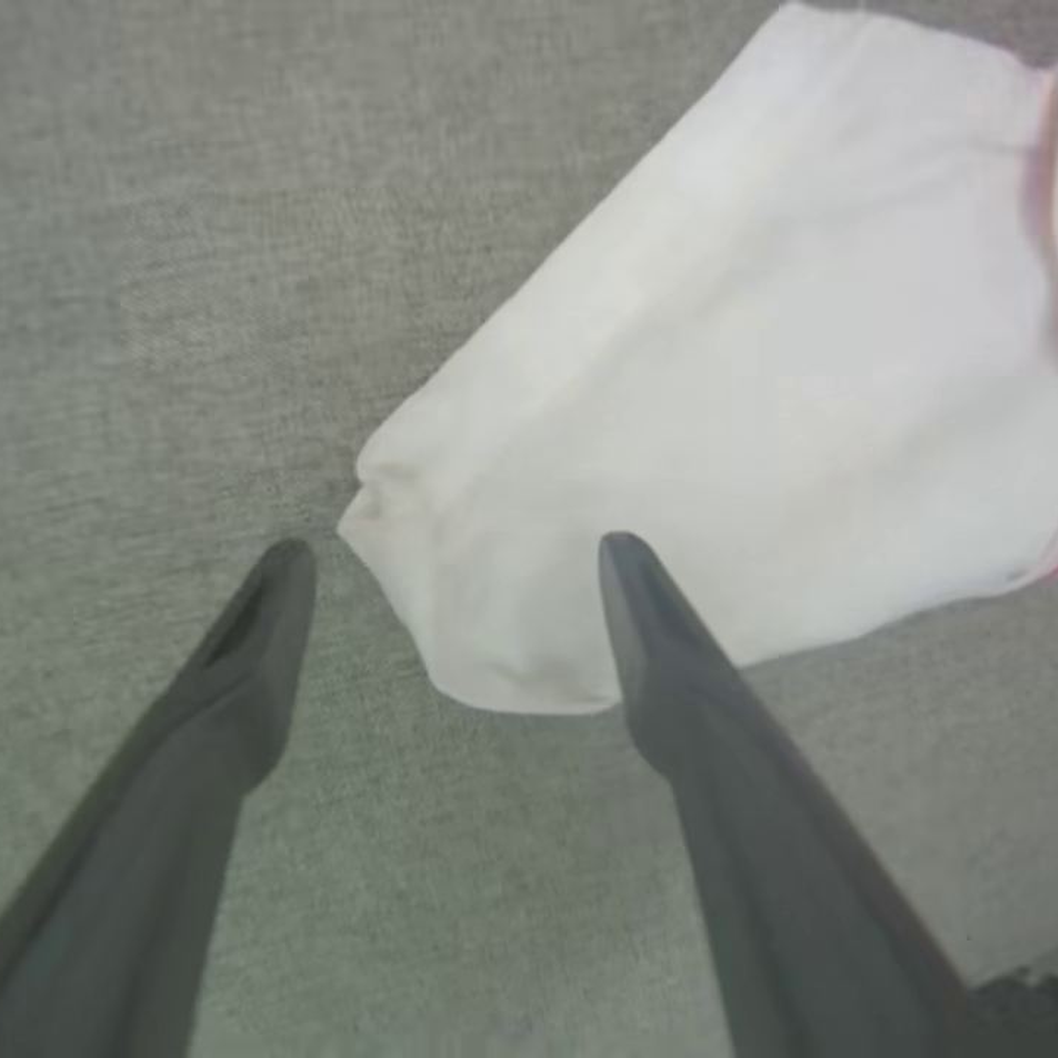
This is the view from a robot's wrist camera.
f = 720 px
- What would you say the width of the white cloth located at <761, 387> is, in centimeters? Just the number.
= 9.9
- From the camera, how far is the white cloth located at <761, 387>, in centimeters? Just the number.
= 12.6
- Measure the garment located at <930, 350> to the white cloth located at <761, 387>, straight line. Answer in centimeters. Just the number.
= 3.4
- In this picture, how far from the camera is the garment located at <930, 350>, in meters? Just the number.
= 0.130
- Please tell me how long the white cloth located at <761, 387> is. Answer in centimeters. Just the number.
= 14.9
